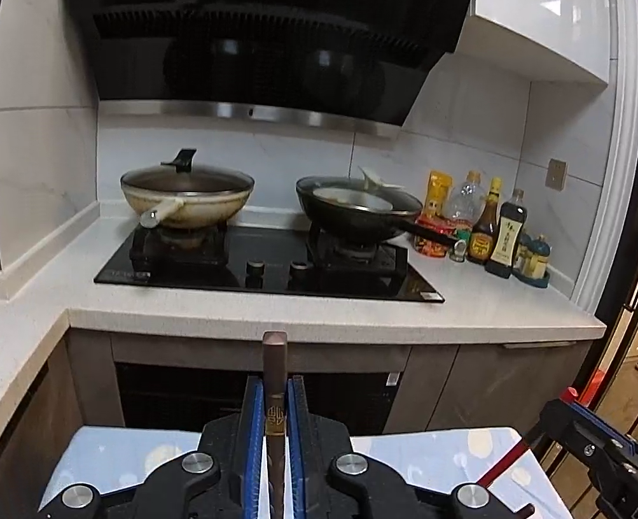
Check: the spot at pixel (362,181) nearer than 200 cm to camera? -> yes
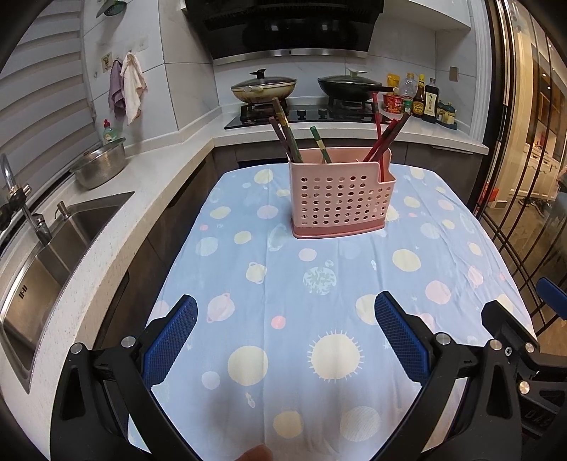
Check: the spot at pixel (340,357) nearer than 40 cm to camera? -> yes
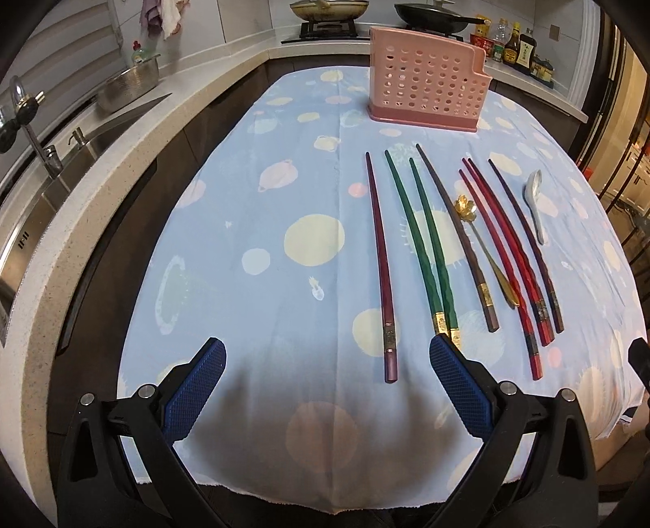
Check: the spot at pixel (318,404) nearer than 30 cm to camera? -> yes
